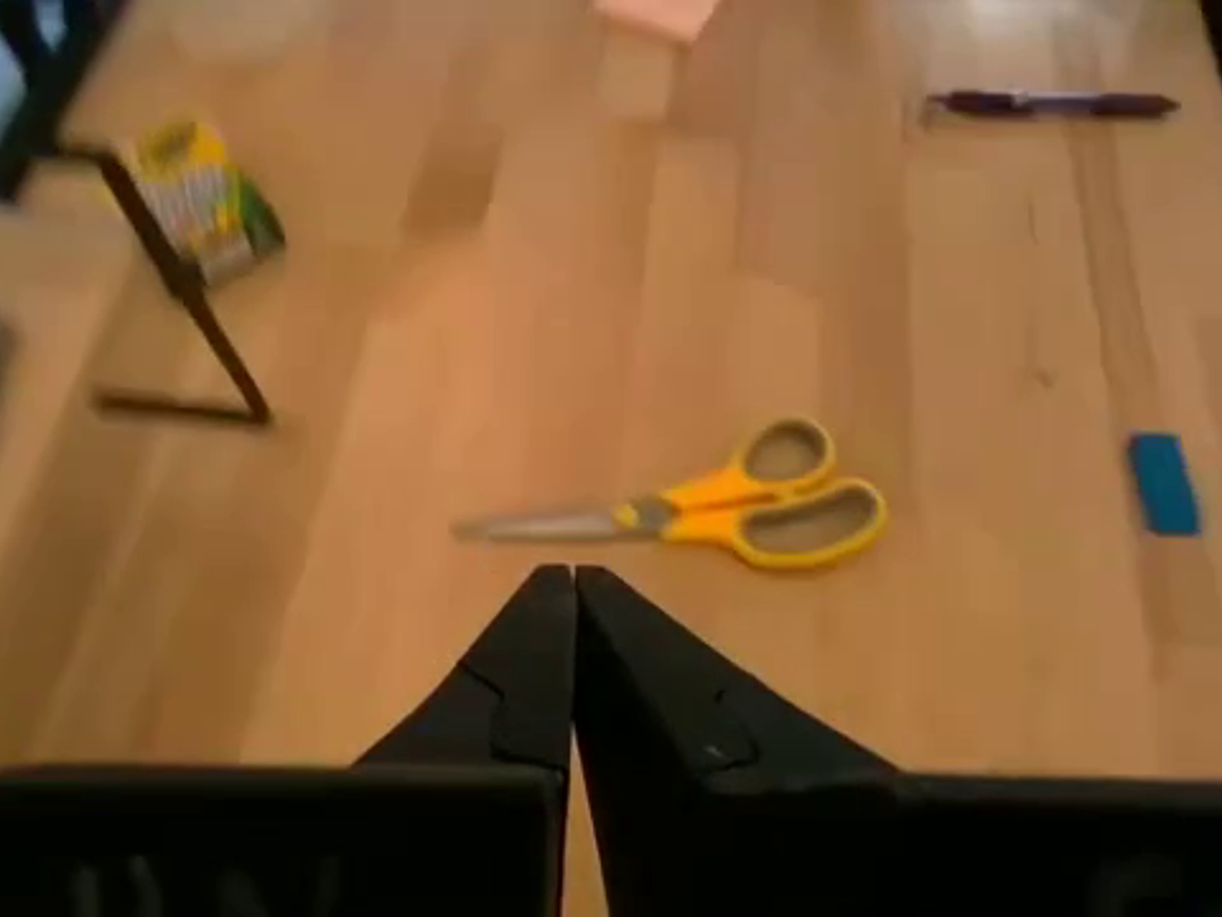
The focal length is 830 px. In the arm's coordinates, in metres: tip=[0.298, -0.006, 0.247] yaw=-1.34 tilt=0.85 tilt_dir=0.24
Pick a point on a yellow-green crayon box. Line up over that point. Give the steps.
Yellow-green crayon box: at (220, 225)
Where the gripper would land: (532, 814)
Offset right in the picture: about -0.166 m
Offset up in the picture: about 0.294 m
Picture right, in the arm's axes = (cos(yaw), sin(yaw)) = (cos(-1.34), sin(-1.34)) = (0.229, -0.973)
Picture up, in the arm's axes = (-sin(yaw), cos(yaw)) = (0.973, 0.229)
Move = offset right * picture right + offset up * picture up = -0.166 * (0.229, -0.973) + 0.294 * (0.973, 0.229) = (0.248, 0.229) m
Target = tip + move = (0.298, -0.006) + (0.248, 0.229) = (0.546, 0.223) m
Length of the move = sqrt(0.248^2 + 0.229^2) = 0.338 m
Lined up before the move (within 0.02 m)? 0.338 >= 0.02, so no
